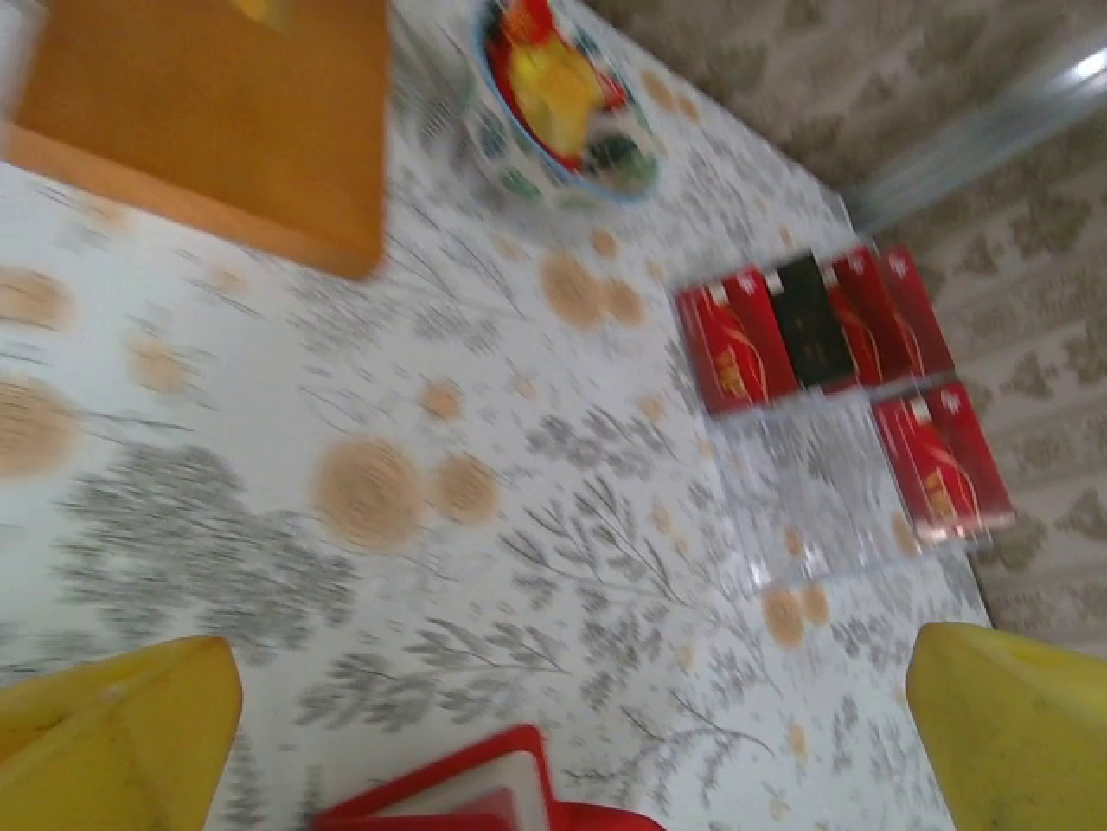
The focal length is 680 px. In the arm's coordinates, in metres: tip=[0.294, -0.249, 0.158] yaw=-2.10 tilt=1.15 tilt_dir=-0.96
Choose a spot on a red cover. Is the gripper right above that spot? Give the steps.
Red cover: at (943, 466)
Going straight down, the gripper lands at: (225, 737)
Offset right in the image ≈ 0.336 m
Offset up in the image ≈ 0.151 m
Image right, in the arm's axes = (cos(yaw), sin(yaw)) = (cos(-2.10), sin(-2.10)) = (-0.505, -0.863)
Image up, in the arm's axes = (-sin(yaw), cos(yaw)) = (0.863, -0.505)
Move = offset right × image right + offset up × image up = 0.336 × (-0.505, -0.863) + 0.151 × (0.863, -0.505) = (-0.039, -0.366) m
Target = tip + move = (0.294, -0.249) + (-0.039, -0.366) = (0.255, -0.615) m
Distance to move = √((-0.039)² + (-0.366)²) = 0.368 m
Lined up (within 0.02 m)? 0.368 ≥ 0.02, so no
